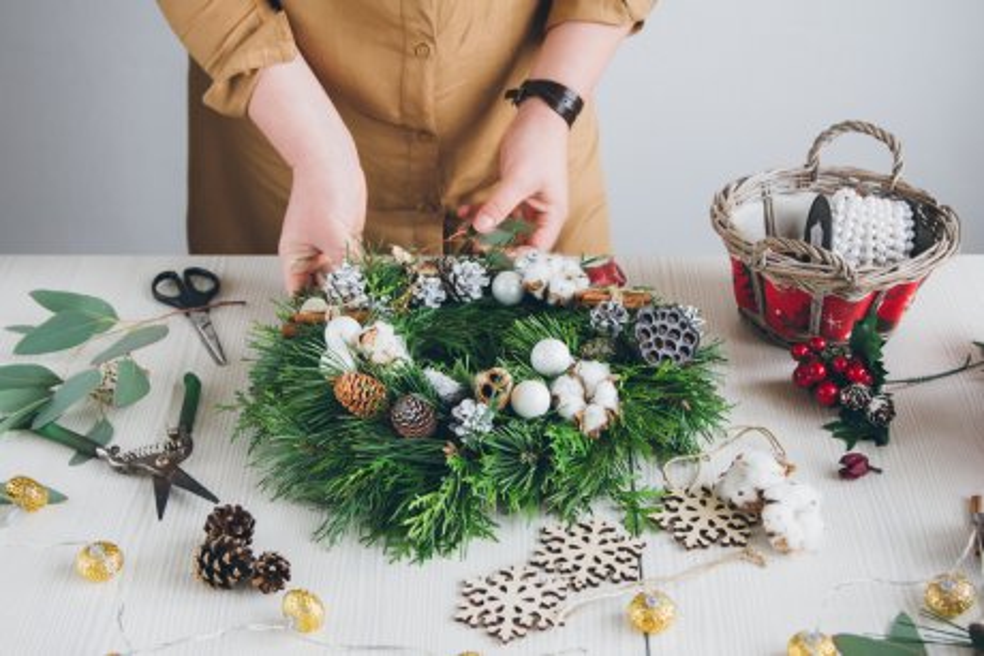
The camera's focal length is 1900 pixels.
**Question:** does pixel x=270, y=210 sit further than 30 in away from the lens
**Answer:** Yes.

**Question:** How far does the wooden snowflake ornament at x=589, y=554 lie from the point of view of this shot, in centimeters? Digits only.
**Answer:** 146.7

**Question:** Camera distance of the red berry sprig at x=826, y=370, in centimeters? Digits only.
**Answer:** 160.3

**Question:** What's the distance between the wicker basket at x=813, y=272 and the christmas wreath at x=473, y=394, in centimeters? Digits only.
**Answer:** 30.9

